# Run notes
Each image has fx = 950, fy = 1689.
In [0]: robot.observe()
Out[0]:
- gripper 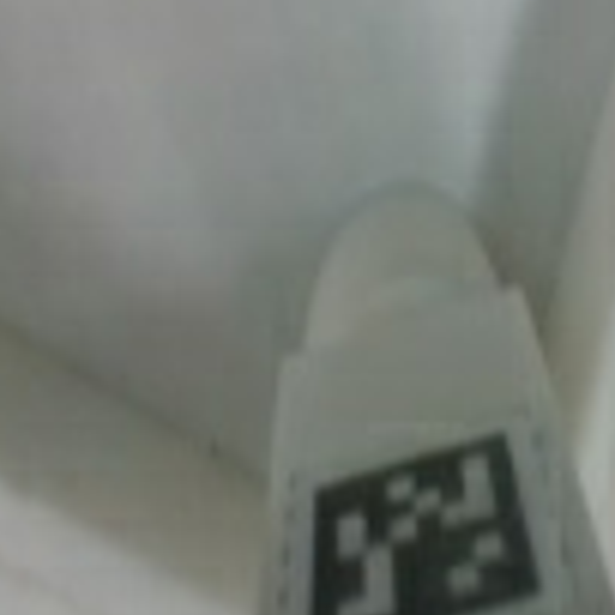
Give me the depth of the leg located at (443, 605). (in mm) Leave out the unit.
82
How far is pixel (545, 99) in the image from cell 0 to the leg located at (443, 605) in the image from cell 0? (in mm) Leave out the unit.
73
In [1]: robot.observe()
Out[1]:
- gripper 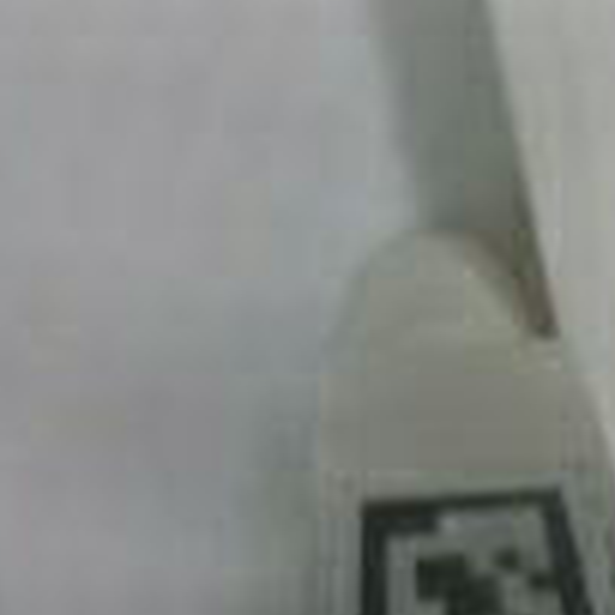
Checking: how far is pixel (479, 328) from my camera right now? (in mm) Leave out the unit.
128
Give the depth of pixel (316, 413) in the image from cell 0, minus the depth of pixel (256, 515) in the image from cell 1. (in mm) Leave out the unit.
-41
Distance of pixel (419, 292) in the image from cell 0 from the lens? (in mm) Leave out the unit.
122
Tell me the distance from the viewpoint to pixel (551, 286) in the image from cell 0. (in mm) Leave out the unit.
147
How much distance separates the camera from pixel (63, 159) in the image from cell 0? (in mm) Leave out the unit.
146
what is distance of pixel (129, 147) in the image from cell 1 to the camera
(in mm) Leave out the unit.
142
